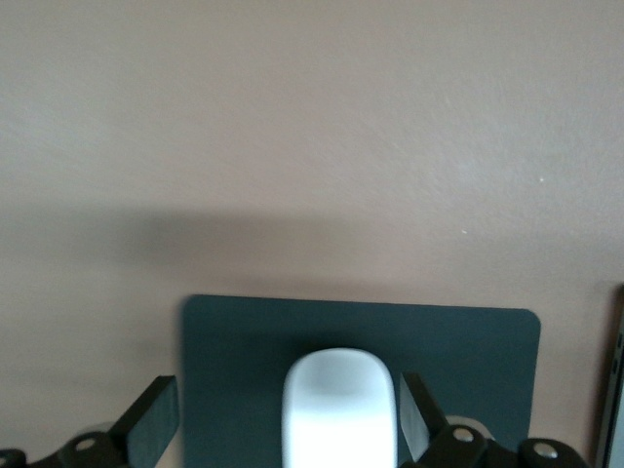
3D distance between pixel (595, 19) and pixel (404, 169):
0.124 m
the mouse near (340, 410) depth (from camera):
0.204 m
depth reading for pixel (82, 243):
0.212 m
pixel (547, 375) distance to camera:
0.218 m
